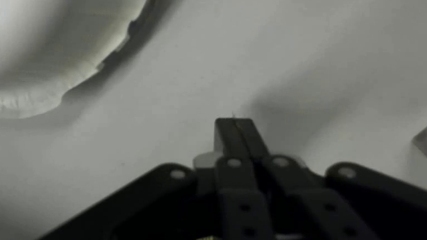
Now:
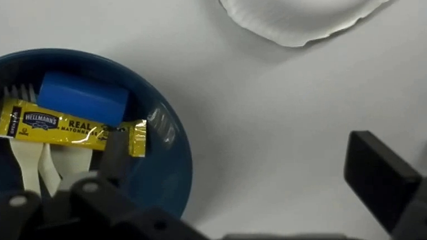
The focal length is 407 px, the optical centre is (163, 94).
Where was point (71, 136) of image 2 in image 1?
out of view
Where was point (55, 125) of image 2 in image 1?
out of view
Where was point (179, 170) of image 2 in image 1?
out of view
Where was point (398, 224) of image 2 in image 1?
on the gripper
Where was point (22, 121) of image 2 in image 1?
out of view
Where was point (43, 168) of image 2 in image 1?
out of view
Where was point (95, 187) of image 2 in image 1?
on the gripper
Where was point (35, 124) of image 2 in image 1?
out of view
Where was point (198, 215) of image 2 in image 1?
out of view
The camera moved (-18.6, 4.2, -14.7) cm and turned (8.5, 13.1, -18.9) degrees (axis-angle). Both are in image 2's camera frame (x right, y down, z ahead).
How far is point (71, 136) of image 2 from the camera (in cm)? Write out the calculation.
Same point in image 1: out of view, so can't triangulate
Depth ~ 29.7 cm
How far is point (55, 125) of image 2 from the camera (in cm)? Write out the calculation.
Same point in image 1: out of view, so can't triangulate
Depth ~ 29.6 cm
